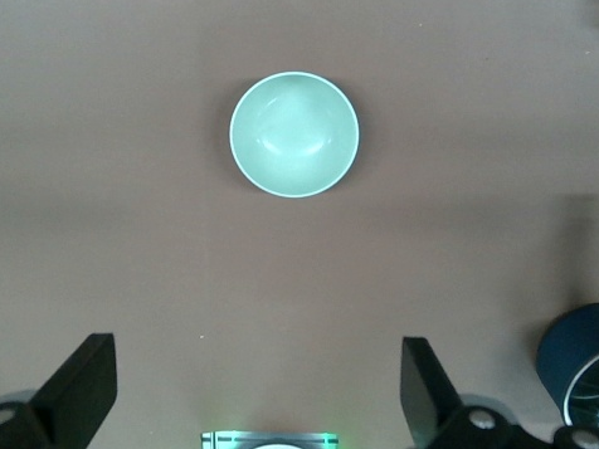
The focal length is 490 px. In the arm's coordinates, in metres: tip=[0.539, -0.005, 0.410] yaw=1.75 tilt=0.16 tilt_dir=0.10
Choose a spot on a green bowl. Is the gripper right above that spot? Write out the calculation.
Green bowl: pixel (293, 125)
Going straight down, the gripper lands at: (286, 125)
Gap right in the picture ≈ 0.008 m
Gap up in the picture ≈ 0.001 m
Picture right, in the arm's axes = (cos(yaw), sin(yaw)) = (cos(1.75), sin(1.75)) = (-0.178, 0.984)
Picture up, in the arm's axes = (-sin(yaw), cos(yaw)) = (-0.984, -0.178)
Move = gap right × picture right + gap up × picture up = 0.008 × (-0.178, 0.984) + 0.001 × (-0.984, -0.178) = (-0.002, 0.008) m
Target = tip + move = (0.539, -0.005) + (-0.002, 0.008) = (0.537, 0.003) m
Distance to move = √((-0.002)² + 0.008²) = 0.008 m
Lined up (within 0.02 m)? 0.008 < 0.02, so yes
